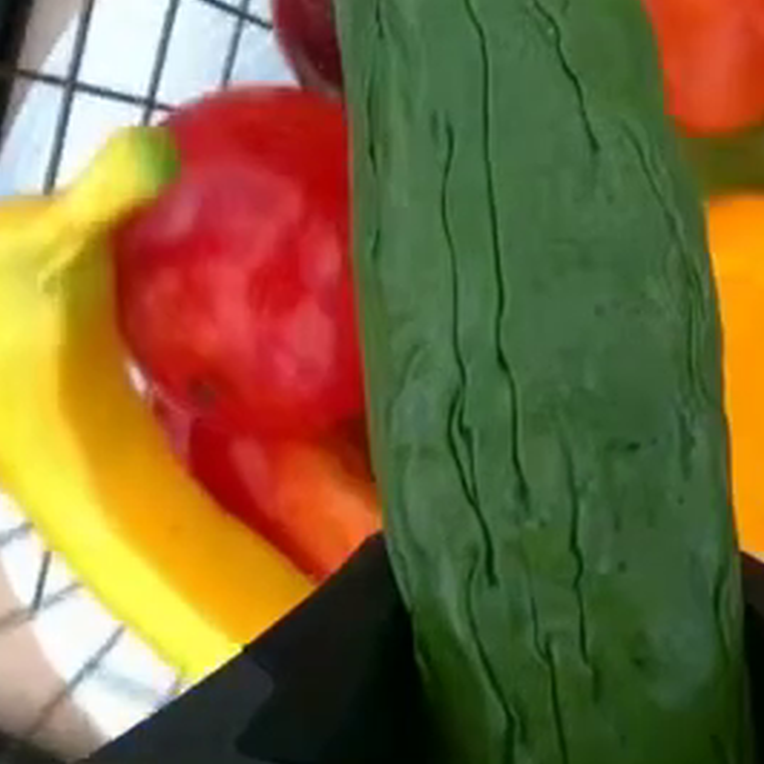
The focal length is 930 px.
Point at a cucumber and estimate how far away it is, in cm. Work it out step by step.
Pixel: (538, 377)
Edge pixels: (371, 417), (720, 386)
Apparent span = √((720 − 371)² + (417 − 386)²) = 350 px
Physical span ≈ 3.2 cm
Depth = focal length × physical span / apparent span = 930 × 3.2 / 350 = 8.5 cm
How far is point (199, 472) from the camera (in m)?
0.23
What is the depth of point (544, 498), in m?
0.08
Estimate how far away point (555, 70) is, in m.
0.09
